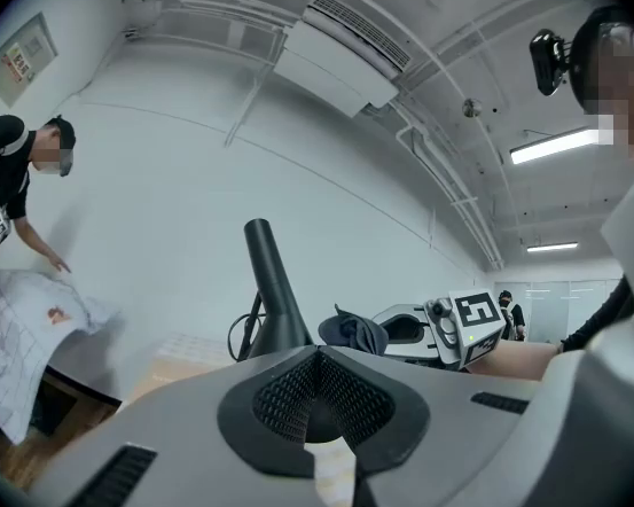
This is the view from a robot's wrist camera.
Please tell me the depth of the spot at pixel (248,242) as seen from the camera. roughly 0.3 meters
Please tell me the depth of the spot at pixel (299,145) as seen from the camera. roughly 1.4 meters
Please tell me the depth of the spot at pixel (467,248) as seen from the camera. roughly 3.0 meters
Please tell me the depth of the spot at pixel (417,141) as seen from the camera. roughly 1.5 meters
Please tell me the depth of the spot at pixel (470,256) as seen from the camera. roughly 3.2 meters
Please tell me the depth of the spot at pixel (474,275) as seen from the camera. roughly 3.2 meters
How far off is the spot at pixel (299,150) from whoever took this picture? roughly 1.4 meters
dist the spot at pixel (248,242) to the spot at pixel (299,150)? roughly 1.4 meters
